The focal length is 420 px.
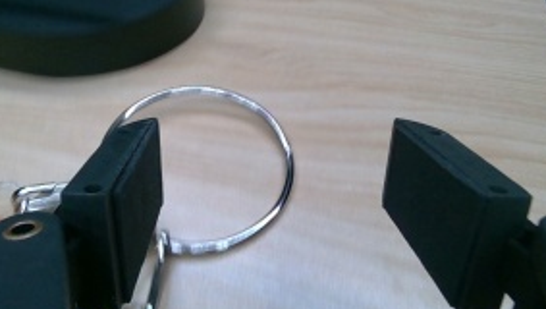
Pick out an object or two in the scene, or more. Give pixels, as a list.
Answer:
- ring (280, 165)

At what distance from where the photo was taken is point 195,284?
0.150 m

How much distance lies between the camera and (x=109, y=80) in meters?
0.226

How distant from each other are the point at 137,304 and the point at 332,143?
11.0cm

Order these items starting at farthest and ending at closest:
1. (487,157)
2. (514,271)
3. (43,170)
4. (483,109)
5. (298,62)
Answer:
(298,62)
(483,109)
(487,157)
(43,170)
(514,271)

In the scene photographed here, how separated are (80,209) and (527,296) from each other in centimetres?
7.3

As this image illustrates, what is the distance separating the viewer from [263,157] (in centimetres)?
19.3

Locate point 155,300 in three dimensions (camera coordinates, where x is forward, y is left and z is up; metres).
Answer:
(0.142, 0.040, -0.050)

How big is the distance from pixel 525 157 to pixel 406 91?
0.210ft

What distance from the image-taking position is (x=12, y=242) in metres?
0.063

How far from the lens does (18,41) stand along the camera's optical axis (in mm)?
207

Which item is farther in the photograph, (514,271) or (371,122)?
(371,122)

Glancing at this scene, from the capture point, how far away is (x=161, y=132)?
20.0 centimetres

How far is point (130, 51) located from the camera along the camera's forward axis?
0.738ft

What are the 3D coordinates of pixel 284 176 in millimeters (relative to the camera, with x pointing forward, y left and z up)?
(186, -5, -10)

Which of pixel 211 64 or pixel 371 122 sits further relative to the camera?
pixel 211 64

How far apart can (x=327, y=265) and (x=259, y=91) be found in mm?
104

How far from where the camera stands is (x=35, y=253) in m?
0.061
